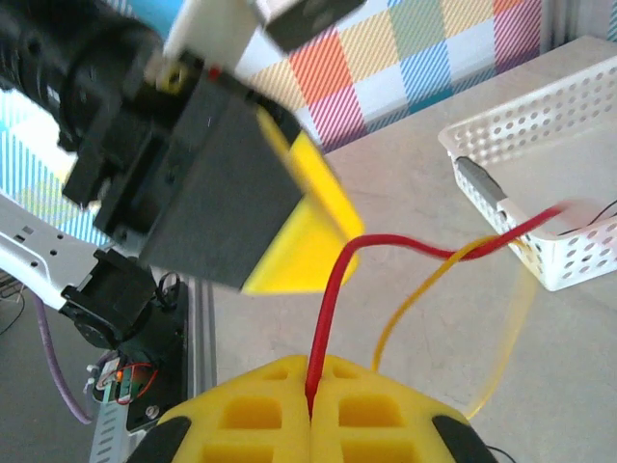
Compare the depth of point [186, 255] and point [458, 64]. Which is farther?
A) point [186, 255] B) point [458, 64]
B
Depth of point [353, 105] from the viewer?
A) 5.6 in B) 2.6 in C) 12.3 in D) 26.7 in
D
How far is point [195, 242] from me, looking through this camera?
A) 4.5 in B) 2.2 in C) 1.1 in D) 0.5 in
A
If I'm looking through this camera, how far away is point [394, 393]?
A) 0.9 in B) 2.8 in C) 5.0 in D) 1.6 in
B
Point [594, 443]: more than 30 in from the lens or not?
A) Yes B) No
B
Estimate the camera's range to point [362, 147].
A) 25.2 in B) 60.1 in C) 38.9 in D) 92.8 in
A
